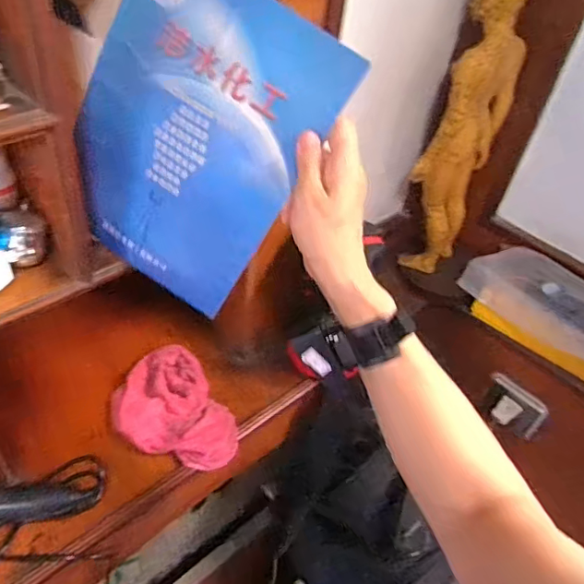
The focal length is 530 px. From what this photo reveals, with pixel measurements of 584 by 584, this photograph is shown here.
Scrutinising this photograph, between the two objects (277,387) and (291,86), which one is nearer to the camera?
(291,86)

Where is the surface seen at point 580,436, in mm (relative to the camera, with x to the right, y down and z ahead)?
(458, 229, 910)

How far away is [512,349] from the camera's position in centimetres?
91.9

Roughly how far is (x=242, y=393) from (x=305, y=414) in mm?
106

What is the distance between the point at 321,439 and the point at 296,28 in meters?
0.610

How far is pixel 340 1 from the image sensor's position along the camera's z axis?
516 millimetres

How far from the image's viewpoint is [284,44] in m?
0.418

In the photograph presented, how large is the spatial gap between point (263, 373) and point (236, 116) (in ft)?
1.506

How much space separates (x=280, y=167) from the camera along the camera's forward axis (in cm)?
45.8

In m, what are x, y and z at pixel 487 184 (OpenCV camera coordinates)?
(0.344, -0.192, 0.963)

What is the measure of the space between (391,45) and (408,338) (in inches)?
24.02

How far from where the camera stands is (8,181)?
19.68 inches

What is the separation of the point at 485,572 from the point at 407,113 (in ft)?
2.288

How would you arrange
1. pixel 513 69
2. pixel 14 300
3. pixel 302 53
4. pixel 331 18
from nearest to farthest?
pixel 302 53
pixel 14 300
pixel 331 18
pixel 513 69

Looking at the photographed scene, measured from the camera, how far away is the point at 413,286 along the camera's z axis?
100.9 centimetres

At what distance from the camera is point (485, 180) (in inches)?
37.63

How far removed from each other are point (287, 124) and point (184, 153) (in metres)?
0.096

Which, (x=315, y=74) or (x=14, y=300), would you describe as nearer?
(x=315, y=74)

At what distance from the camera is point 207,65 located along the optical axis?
43.1cm

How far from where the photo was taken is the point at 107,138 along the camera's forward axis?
0.475 m

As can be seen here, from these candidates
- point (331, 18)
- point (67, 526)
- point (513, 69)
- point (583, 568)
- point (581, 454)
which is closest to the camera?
point (583, 568)

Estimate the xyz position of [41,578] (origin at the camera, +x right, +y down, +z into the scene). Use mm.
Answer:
(-282, 321, 590)

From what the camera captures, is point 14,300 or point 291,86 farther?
point 14,300
